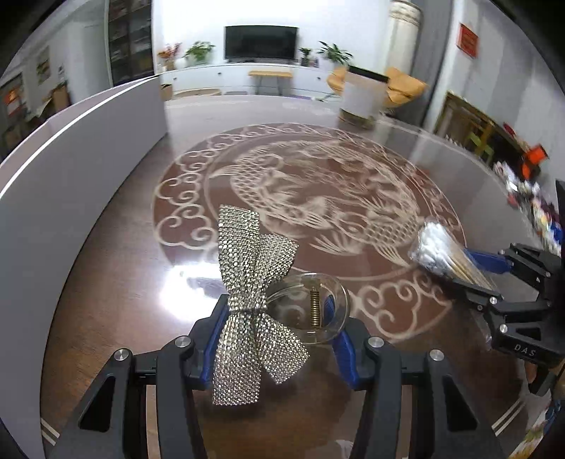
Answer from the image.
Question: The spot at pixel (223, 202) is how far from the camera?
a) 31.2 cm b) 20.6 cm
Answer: b) 20.6 cm

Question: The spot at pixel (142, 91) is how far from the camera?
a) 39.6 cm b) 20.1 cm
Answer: b) 20.1 cm

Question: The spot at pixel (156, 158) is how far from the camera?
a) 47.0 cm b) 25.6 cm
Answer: b) 25.6 cm

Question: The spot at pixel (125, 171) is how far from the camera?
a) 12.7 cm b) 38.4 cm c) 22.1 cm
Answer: c) 22.1 cm

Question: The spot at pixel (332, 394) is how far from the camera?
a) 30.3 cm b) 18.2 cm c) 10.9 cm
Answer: c) 10.9 cm

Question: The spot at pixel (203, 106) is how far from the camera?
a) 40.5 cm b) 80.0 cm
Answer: a) 40.5 cm

